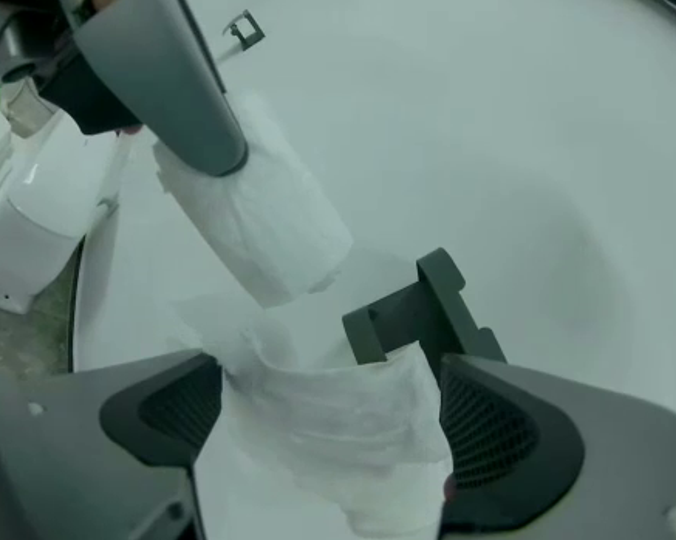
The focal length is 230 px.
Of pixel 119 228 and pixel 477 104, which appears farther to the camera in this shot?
pixel 119 228

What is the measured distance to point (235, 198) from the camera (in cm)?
11.0

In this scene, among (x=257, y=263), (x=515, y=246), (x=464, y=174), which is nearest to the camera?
(x=257, y=263)

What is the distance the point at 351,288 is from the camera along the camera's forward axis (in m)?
0.257

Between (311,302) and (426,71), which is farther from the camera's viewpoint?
(426,71)

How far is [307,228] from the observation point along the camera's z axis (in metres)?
0.125

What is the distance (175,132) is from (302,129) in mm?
313

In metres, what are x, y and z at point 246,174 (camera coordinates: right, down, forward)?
(-0.047, -0.049, 0.108)

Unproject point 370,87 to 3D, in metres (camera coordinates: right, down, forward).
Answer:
(0.058, -0.306, 0.325)

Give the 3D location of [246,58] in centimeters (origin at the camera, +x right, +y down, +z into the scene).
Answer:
(-29.2, -67.4, 54.0)

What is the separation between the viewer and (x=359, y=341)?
166 mm

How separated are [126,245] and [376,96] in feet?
2.269

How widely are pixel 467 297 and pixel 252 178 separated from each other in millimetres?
215

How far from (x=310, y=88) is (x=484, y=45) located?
1.144 ft

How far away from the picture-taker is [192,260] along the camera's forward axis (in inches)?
14.65

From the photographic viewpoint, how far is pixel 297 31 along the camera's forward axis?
493 mm

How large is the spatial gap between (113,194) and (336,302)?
971 mm

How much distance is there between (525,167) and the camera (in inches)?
8.57

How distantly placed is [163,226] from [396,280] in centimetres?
50.1

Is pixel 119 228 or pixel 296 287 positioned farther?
pixel 119 228

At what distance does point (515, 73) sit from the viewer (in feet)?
0.794

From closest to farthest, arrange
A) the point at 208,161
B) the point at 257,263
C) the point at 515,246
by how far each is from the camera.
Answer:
the point at 208,161 → the point at 257,263 → the point at 515,246

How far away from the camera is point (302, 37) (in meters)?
0.466
